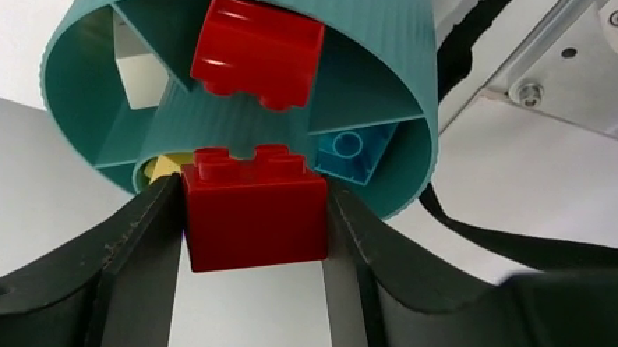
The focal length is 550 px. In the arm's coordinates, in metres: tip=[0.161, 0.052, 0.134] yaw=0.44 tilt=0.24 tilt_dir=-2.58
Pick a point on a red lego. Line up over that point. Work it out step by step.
Red lego: at (257, 212)
Where the gripper would land: (251, 189)
Error right in the picture ~ 0.005 m
Error up in the picture ~ 0.013 m, after correcting for the viewing angle (in raw pixels, the point is below the landing spot)
Picture right, in the arm's axes = (cos(yaw), sin(yaw)) = (cos(0.44), sin(0.44)) = (0.905, 0.426)
Picture up, in the arm's axes = (-sin(yaw), cos(yaw)) = (-0.426, 0.905)
Move = error right * picture right + error up * picture up = 0.005 * (0.905, 0.426) + 0.013 * (-0.426, 0.905) = (-0.001, 0.014) m
Goal = tip + move = (0.161, 0.052) + (-0.001, 0.014) = (0.160, 0.066) m
Length of the move = sqrt((-0.001)**2 + 0.014**2) = 0.014 m
Lined up before moving (within 0.02 m)? 0.014 < 0.02, so yes
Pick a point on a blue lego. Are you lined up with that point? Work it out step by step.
Blue lego: at (349, 155)
Where the gripper would land: (251, 189)
Error right in the picture ~ 0.025 m
Error up in the picture ~ -0.065 m, after correcting for the viewing angle (in raw pixels, the point is above the landing spot)
Picture right, in the arm's axes = (cos(yaw), sin(yaw)) = (cos(0.44), sin(0.44)) = (0.905, 0.426)
Picture up, in the arm's axes = (-sin(yaw), cos(yaw)) = (-0.426, 0.905)
Move = error right * picture right + error up * picture up = 0.025 * (0.905, 0.426) + (-0.065) * (-0.426, 0.905) = (0.050, -0.048) m
Goal = tip + move = (0.161, 0.052) + (0.050, -0.048) = (0.211, 0.004) m
Length of the move = sqrt(0.050**2 + (-0.048)**2) = 0.069 m
Lined up (within 0.02 m)? 0.069 >= 0.02, so no
